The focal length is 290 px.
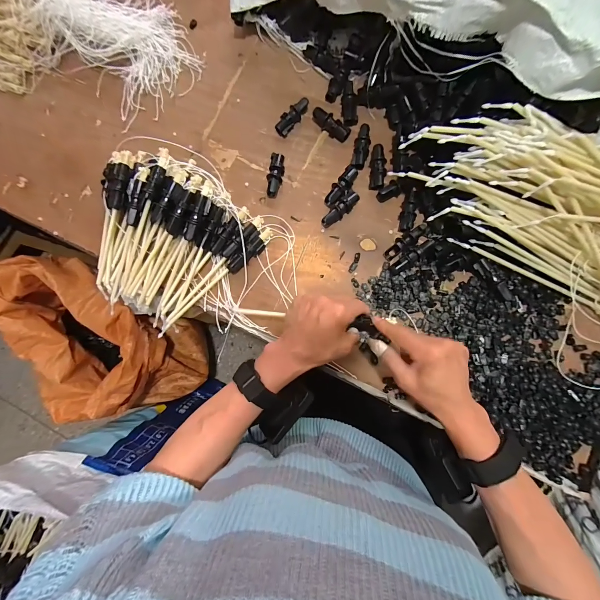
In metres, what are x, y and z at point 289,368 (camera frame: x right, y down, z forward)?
(-0.011, 0.073, 0.310)

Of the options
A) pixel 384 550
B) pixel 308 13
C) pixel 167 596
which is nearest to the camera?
pixel 167 596

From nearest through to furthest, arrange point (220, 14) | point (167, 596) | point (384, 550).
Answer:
point (167, 596) < point (384, 550) < point (220, 14)

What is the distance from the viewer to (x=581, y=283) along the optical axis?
0.378 m

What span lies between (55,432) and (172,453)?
3.868 feet

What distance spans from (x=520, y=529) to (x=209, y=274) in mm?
456

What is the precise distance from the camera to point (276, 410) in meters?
0.329

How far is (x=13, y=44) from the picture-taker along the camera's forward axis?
481 mm

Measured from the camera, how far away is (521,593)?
0.260 metres

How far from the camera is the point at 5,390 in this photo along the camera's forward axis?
1085 mm

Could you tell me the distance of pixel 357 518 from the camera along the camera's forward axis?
0.212 metres

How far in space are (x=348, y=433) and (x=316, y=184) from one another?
1.205 ft

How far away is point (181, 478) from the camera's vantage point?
0.927ft

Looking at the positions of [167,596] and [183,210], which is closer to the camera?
[167,596]

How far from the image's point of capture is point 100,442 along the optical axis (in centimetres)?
62.5

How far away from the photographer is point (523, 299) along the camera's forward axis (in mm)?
398

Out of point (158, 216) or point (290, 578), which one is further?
point (158, 216)

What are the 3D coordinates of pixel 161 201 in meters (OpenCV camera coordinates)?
(-0.195, -0.139, 0.402)

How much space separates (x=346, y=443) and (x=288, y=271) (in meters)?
0.249

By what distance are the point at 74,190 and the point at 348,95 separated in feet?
1.564

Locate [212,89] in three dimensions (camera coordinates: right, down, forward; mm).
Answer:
(-149, -358, 483)

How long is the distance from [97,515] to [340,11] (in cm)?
62.4

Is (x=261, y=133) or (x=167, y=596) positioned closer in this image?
(x=167, y=596)
